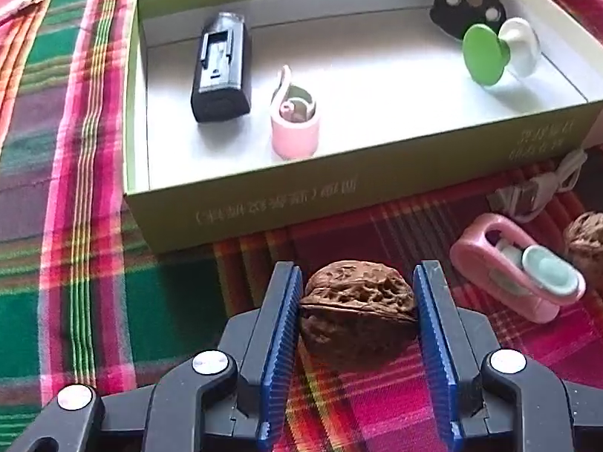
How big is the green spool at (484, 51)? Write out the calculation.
Physical span ~ 3.3 cm
Endpoints: (473, 25), (498, 82)
Span in pixels = sqrt((498 - 473)**2 + (82 - 25)**2) = 62 px
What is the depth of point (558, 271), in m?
0.142
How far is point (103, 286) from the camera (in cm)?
14.7
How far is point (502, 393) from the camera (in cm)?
7.2
